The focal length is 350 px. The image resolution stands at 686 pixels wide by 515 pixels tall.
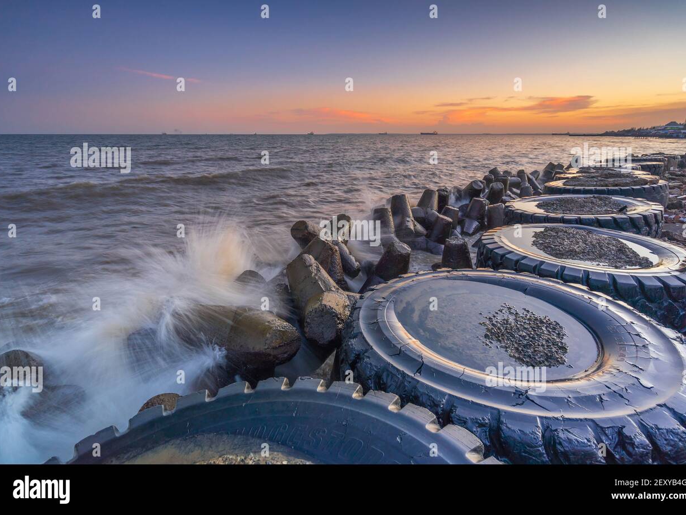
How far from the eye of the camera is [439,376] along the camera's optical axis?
1.82 m

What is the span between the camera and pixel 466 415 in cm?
161

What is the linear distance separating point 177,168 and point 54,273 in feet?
54.4

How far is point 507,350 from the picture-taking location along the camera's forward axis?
2062 millimetres

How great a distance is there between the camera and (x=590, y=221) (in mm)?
4423

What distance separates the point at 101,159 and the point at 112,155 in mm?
6427

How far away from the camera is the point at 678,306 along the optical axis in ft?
8.99

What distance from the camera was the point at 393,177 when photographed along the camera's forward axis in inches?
804

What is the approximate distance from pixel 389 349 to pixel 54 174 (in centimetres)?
2299

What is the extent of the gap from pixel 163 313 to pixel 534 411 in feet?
15.6

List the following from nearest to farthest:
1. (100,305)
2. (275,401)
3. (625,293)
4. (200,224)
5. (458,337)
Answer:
(275,401) → (458,337) → (625,293) → (100,305) → (200,224)

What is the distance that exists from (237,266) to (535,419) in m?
6.29

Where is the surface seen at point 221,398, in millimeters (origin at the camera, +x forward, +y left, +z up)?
(1897, 664, -767)

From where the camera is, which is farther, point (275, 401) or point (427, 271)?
point (427, 271)

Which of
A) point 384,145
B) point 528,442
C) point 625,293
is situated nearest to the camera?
point 528,442

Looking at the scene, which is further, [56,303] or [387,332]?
[56,303]

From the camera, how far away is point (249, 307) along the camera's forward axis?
375cm

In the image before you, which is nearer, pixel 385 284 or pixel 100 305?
pixel 385 284

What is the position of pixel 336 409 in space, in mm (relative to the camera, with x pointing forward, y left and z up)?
(1761, 34, -772)

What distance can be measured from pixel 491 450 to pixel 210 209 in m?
12.7

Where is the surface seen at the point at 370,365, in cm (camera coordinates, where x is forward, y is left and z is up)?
(203, -16, -64)

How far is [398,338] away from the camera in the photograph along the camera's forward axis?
85.0 inches

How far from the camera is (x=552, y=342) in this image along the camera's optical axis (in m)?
2.16
